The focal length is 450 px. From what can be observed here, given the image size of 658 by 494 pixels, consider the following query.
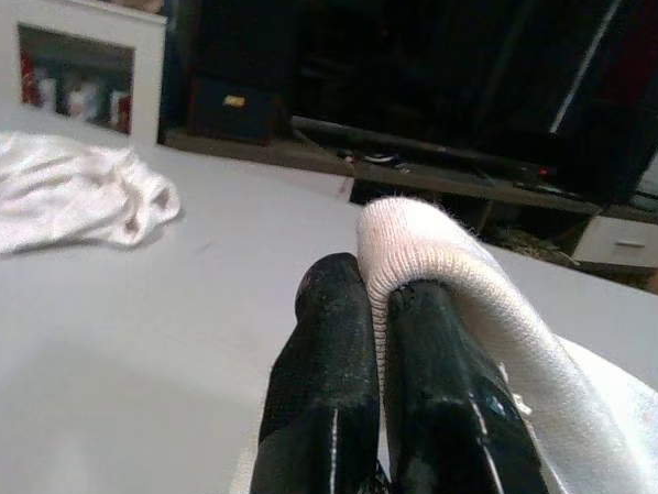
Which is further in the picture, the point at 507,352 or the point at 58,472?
the point at 58,472

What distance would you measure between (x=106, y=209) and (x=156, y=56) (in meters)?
0.85

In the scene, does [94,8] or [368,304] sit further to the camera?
[94,8]

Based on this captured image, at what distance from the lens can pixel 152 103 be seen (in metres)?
1.15

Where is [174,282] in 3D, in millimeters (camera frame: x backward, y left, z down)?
(-380, 131, 30)

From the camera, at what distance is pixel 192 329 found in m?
0.33

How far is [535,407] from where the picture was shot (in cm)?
8.6

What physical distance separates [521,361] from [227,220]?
47.2 cm

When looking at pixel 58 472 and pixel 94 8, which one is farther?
pixel 94 8

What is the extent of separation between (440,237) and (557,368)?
32 mm

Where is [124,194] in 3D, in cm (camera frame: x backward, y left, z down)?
(-43.3, 19.7, -5.1)

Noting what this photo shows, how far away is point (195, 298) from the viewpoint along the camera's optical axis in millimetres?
365

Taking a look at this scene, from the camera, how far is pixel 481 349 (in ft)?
0.22

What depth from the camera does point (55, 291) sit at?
332 millimetres

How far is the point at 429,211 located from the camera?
91mm

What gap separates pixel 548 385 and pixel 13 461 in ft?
0.78

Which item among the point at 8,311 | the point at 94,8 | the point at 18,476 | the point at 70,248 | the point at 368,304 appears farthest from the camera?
the point at 94,8

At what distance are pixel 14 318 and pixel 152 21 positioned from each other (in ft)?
3.25

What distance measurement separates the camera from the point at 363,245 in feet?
0.29

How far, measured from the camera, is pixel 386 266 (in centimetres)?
7.6

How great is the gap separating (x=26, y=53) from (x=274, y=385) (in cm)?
130.9

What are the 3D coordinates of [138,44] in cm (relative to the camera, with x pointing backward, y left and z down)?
(-108.0, 46.3, -49.0)

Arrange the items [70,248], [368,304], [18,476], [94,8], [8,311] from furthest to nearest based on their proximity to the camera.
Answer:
[94,8]
[70,248]
[8,311]
[18,476]
[368,304]
